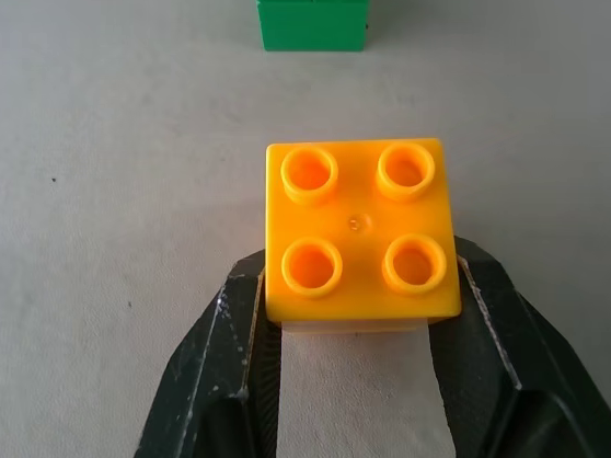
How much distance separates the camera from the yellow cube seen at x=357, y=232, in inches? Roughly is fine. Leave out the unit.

3

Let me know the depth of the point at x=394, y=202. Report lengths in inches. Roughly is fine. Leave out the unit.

3

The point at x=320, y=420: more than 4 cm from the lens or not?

yes

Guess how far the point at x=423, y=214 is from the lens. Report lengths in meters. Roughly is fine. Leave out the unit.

0.08

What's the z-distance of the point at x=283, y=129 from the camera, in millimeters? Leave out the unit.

130

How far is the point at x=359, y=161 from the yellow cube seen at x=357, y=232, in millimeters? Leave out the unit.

14

